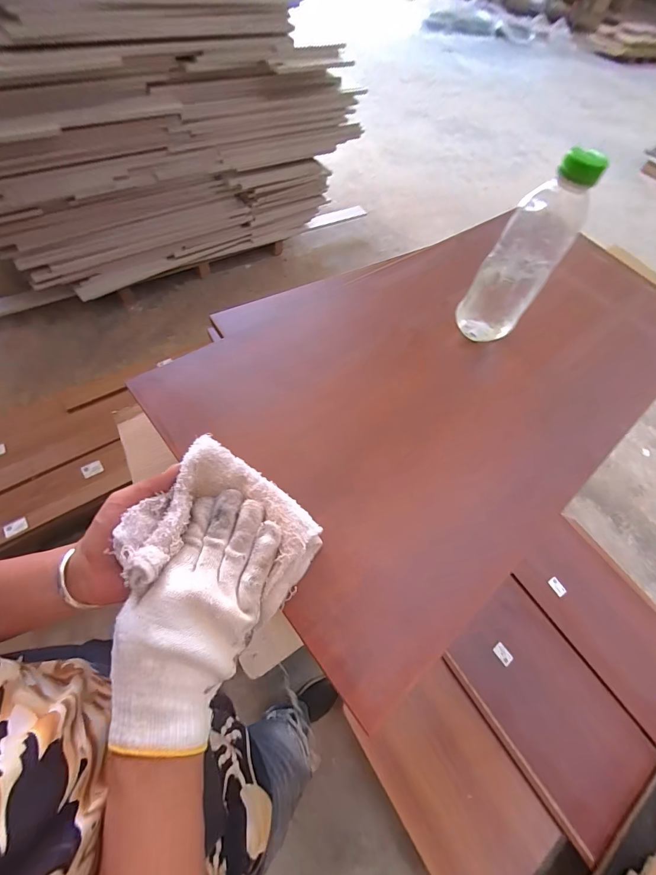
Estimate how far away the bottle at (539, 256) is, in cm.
43.5
